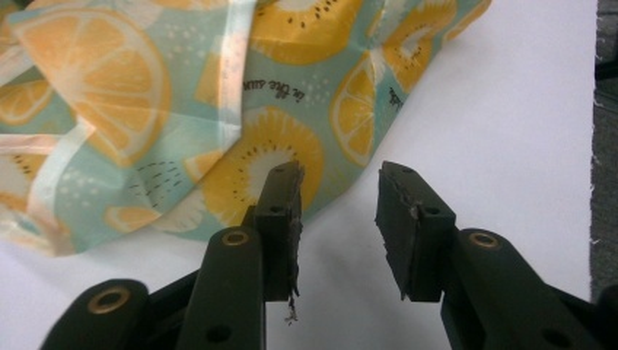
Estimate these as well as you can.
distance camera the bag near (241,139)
10.7 centimetres.
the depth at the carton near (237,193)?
This photo doesn't show any carton.
